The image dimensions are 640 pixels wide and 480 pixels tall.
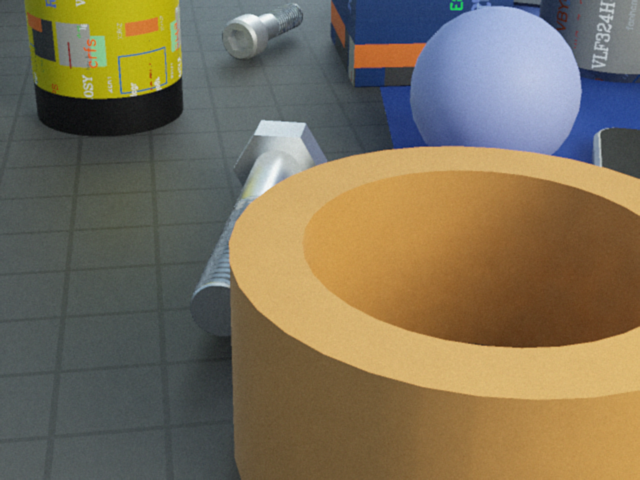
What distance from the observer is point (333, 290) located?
9.59 inches

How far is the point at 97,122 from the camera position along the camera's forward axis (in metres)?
0.387

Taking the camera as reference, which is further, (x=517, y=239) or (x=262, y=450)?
(x=517, y=239)

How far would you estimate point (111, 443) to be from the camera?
0.230m

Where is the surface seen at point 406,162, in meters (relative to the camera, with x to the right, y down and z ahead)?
(0.021, -0.019, 0.251)

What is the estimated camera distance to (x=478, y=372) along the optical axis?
0.567 feet

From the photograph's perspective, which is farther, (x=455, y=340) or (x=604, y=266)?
(x=455, y=340)

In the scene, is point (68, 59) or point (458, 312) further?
point (68, 59)

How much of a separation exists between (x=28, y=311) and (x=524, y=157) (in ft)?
0.444

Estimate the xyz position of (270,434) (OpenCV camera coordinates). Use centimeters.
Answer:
(-0.9, 3.7, 19.8)

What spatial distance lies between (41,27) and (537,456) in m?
0.271

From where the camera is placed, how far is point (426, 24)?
0.433 m

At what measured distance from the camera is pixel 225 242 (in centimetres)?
27.5

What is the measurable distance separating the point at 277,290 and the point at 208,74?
0.904 feet

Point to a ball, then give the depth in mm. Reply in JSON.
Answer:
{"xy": [496, 83], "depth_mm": 326}

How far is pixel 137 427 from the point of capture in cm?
23.6

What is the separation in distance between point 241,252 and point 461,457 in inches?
2.46

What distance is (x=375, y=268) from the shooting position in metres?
0.252
